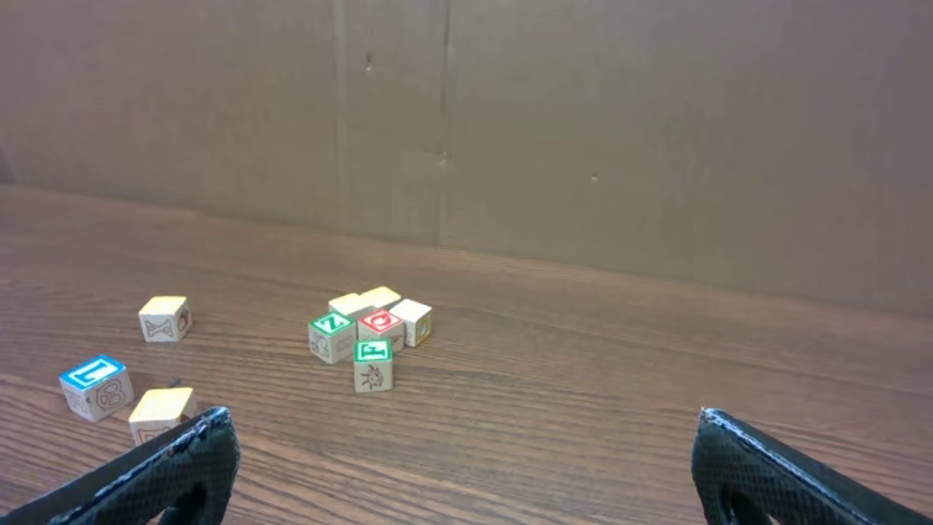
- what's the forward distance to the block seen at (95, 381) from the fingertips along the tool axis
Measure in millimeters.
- About 194 millimeters, forward only.
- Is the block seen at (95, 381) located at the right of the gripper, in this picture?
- No.
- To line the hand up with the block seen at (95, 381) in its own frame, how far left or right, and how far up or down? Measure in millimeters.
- Move the gripper 263 millimeters to the left and 145 millimeters down.
